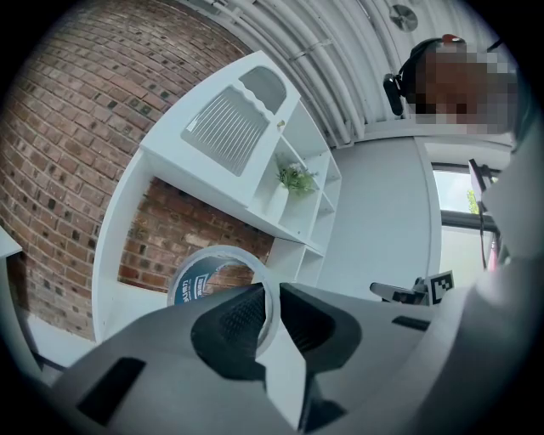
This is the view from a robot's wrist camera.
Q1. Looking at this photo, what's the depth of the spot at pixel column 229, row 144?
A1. 31.2cm.

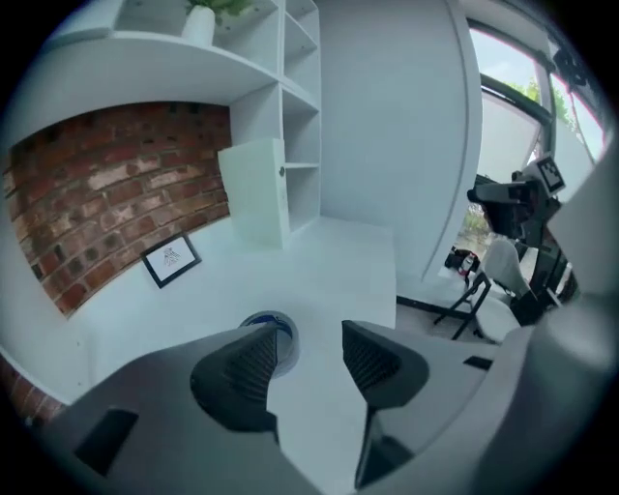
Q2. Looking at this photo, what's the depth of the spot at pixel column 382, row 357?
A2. 6.4cm.

